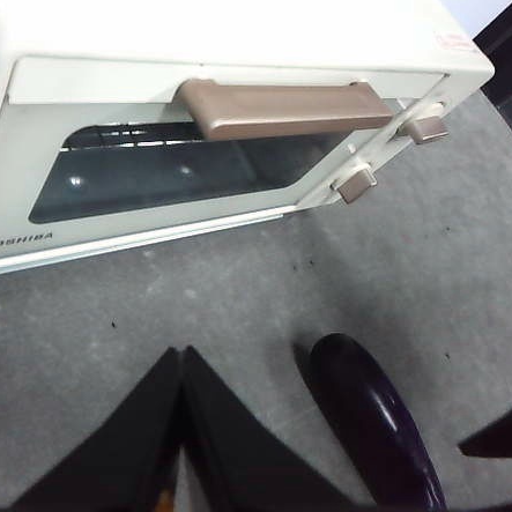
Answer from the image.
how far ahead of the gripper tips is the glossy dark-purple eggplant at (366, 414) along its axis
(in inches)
8.1 in.
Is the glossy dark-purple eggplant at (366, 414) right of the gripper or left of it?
Right.
